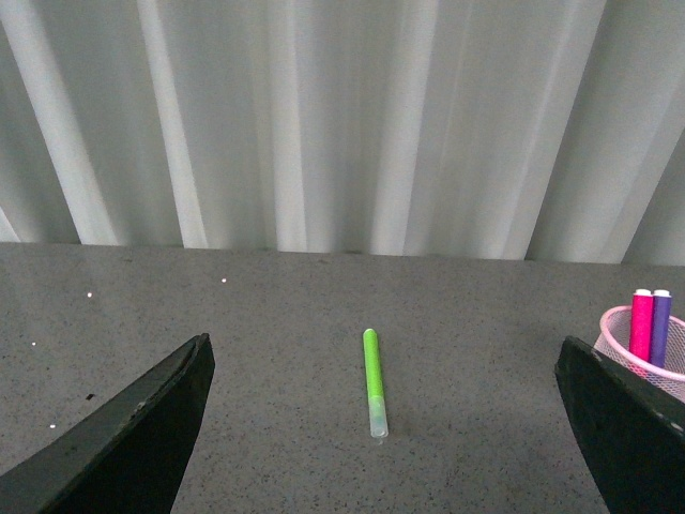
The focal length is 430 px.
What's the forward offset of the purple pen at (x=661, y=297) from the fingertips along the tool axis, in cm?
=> 24.3 cm.
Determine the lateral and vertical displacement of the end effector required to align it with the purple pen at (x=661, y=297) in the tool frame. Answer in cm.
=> 28.6 cm right; 15.2 cm down.
